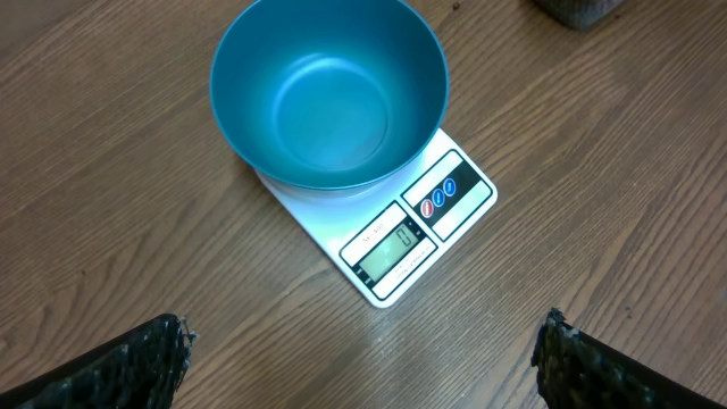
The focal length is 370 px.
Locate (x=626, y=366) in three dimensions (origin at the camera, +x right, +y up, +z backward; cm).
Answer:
(4.9, -3.0, -6.8)

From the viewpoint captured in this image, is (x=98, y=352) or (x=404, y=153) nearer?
(x=98, y=352)

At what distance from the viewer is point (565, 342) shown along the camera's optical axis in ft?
0.277

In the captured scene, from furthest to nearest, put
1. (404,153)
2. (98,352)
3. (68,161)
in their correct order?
(68,161)
(404,153)
(98,352)

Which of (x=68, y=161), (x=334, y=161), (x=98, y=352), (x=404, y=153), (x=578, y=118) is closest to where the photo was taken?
(x=98, y=352)

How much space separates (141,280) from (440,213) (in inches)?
10.33

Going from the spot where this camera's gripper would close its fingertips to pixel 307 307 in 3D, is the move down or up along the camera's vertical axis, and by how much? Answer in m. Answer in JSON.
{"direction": "down", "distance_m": 0.053}

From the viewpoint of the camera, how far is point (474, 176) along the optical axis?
0.331m

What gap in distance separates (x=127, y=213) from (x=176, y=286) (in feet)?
0.272

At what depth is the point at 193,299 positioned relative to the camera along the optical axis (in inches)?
12.22

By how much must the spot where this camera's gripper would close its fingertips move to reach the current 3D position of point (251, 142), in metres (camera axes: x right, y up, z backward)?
(-0.086, 0.082, -0.186)

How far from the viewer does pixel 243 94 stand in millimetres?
288

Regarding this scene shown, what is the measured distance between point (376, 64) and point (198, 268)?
23.5 cm

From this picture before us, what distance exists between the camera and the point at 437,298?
0.319m

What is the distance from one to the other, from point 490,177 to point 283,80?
208mm

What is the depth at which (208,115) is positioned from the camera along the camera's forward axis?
357 mm

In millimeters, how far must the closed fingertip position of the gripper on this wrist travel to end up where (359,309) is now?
225

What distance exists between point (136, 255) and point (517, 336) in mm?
335

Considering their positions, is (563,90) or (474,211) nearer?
(474,211)

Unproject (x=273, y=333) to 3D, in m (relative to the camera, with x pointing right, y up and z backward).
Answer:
(-0.076, -0.106, -0.306)

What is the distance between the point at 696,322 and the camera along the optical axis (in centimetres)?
32.2

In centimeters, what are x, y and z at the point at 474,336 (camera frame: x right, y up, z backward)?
(9.2, -11.1, -31.1)

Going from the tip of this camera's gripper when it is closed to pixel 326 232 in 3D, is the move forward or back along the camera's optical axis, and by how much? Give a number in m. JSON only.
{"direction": "forward", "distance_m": 0.212}

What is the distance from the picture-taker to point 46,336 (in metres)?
0.298

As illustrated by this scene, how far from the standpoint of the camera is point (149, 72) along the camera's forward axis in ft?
1.203

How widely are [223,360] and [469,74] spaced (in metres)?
0.353

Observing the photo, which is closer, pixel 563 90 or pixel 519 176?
pixel 519 176
